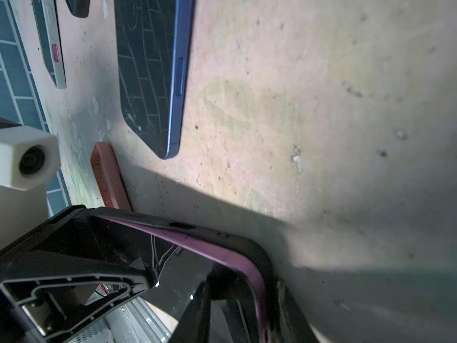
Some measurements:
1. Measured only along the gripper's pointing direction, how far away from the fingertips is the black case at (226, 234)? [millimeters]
19 millimeters
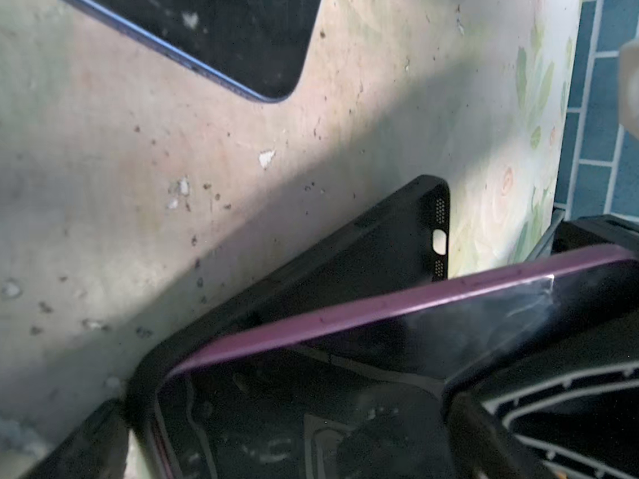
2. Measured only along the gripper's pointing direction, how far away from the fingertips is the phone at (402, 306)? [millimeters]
12 millimeters
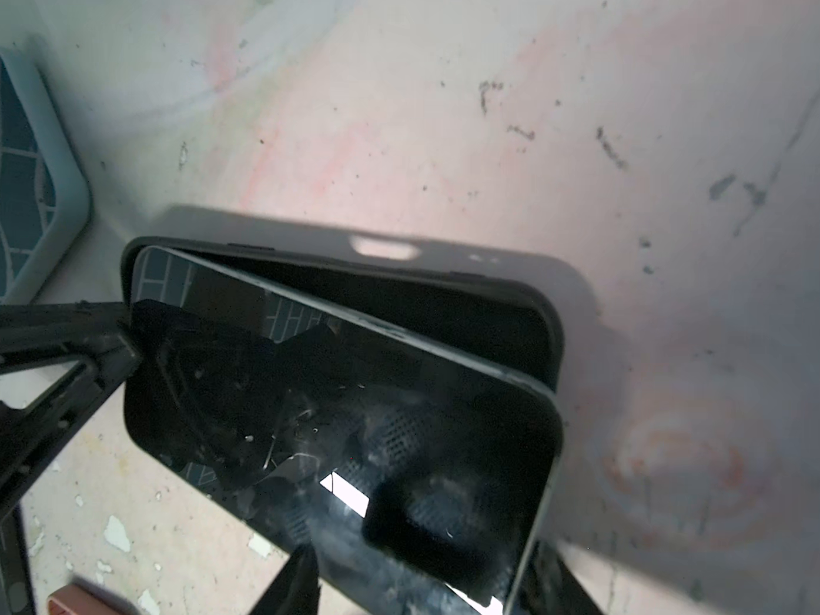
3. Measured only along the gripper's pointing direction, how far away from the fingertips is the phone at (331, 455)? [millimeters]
19 millimeters
